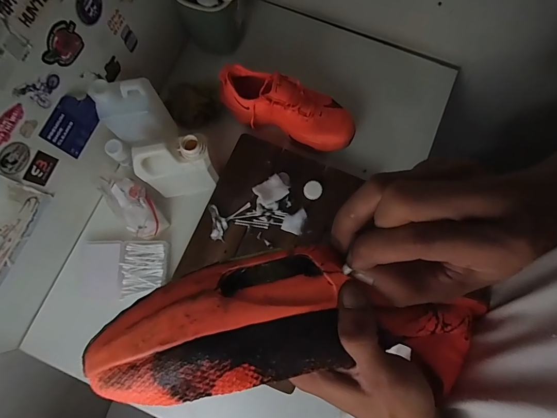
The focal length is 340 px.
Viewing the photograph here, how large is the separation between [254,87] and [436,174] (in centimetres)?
62.0

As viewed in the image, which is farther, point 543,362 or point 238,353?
point 543,362

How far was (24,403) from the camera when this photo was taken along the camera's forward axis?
0.833m

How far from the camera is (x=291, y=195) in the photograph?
2.155 feet

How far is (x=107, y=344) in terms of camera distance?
179 mm

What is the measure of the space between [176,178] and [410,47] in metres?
0.608

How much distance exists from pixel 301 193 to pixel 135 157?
0.301 m

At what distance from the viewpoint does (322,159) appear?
2.323 feet

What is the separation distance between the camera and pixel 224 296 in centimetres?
17.7

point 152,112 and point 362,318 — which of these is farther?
point 152,112

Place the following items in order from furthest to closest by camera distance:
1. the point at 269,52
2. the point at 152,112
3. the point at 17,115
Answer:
1. the point at 269,52
2. the point at 152,112
3. the point at 17,115

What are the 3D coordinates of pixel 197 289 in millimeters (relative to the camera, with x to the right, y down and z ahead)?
(-42, 42, 177)

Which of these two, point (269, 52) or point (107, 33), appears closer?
point (107, 33)

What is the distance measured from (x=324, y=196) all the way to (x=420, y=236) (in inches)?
19.50

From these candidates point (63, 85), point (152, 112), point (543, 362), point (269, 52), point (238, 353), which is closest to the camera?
point (238, 353)

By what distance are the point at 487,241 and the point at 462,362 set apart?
0.139 metres

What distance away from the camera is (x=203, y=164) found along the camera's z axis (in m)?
0.587

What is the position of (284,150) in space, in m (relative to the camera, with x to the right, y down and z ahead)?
(0.012, -0.118, 0.699)

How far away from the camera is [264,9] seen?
2.650ft

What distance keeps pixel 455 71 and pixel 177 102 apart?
0.615 meters

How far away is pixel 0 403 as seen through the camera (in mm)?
771

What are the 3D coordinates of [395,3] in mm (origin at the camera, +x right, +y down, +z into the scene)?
(287, -504, 842)

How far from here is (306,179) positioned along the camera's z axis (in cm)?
66.6
